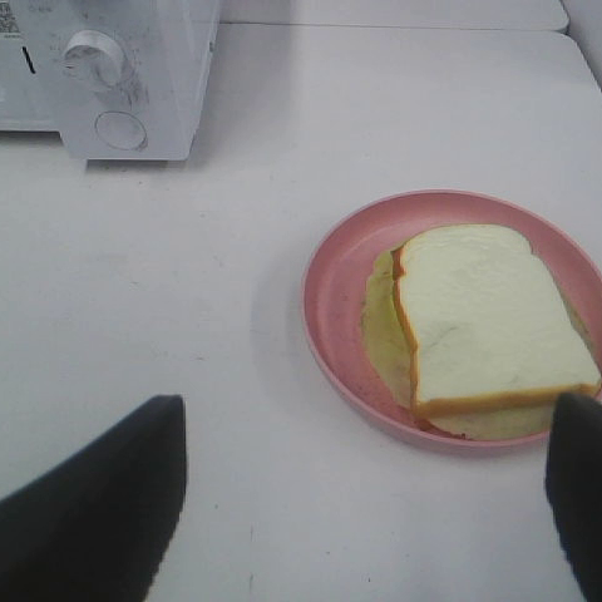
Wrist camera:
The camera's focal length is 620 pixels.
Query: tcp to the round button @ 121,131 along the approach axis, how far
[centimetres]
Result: ~39.1 centimetres
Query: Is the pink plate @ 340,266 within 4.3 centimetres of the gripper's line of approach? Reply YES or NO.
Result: NO
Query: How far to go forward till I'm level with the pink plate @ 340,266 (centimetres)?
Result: ~32.3 centimetres
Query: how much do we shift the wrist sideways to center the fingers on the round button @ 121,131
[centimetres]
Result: Left by 18.2 centimetres
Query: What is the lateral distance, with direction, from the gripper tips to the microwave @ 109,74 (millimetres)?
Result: Left by 168 millimetres
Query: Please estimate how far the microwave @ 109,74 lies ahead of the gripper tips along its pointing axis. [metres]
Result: ~0.348 metres
